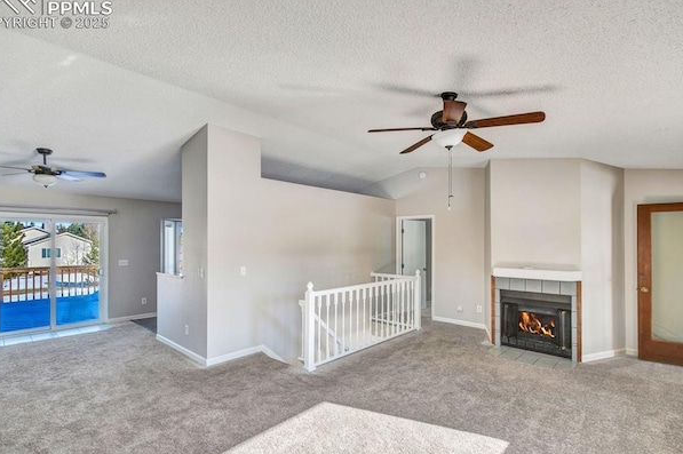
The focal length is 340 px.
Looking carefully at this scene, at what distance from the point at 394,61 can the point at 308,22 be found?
0.69 meters

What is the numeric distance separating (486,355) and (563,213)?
213cm

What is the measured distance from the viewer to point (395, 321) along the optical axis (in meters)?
5.62

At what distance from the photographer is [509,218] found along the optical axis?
502cm

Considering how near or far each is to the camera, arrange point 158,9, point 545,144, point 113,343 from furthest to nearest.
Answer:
1. point 113,343
2. point 545,144
3. point 158,9

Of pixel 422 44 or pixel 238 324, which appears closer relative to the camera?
pixel 422 44

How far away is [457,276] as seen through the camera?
6339mm

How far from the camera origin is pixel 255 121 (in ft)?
13.8

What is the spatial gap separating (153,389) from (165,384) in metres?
0.13

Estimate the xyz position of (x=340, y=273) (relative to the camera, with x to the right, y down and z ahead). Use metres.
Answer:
(-0.02, 0.83, 6.06)

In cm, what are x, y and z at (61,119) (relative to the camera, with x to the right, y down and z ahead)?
(-281, -107, 341)

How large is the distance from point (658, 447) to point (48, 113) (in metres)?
5.82

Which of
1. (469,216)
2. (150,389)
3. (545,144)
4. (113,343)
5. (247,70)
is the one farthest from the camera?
(469,216)

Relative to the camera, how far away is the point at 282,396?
3.19m

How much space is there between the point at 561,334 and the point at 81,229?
788 cm

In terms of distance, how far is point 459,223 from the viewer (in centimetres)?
635

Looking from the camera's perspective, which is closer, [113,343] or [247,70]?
[247,70]

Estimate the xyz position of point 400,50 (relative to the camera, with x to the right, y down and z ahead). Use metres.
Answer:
(0.39, -1.16, 2.30)

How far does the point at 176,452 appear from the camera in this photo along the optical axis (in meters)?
2.31

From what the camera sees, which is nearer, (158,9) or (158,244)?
(158,9)

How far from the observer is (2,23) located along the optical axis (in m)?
2.19

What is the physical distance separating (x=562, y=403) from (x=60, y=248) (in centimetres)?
755

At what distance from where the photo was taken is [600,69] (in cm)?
228
